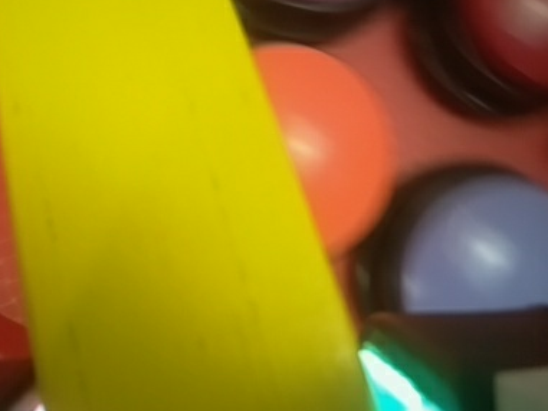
the spot at column 502, row 164 depth from viewpoint = 7.8 inches
measured distance the spot at column 414, row 117 to the spot at column 373, row 282 = 2.6 inches
more distant of the spot at column 414, row 117 / the spot at column 501, row 204 = The spot at column 414, row 117
distance from the spot at column 502, row 164 to the spot at column 402, row 40 = 2.5 inches
deeper of the spot at column 402, row 40 and the spot at column 374, row 154 = The spot at column 402, row 40
3D distance between the spot at column 501, row 204 and the spot at column 519, row 138 = 1.9 inches
